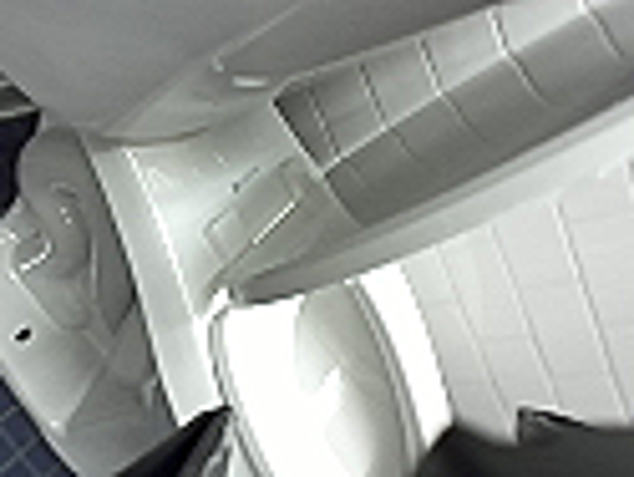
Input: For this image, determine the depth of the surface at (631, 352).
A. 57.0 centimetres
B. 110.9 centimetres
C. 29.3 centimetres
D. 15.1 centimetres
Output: A. 57.0 centimetres
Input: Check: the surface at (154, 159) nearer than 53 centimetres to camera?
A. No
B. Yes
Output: B. Yes
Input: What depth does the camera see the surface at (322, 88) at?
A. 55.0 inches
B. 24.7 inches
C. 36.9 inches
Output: B. 24.7 inches
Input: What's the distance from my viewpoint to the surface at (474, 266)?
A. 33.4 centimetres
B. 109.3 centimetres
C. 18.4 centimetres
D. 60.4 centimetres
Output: D. 60.4 centimetres
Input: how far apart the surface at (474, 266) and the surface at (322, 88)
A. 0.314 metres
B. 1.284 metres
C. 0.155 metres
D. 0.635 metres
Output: A. 0.314 metres
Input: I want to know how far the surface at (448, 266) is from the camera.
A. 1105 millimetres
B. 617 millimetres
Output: B. 617 millimetres
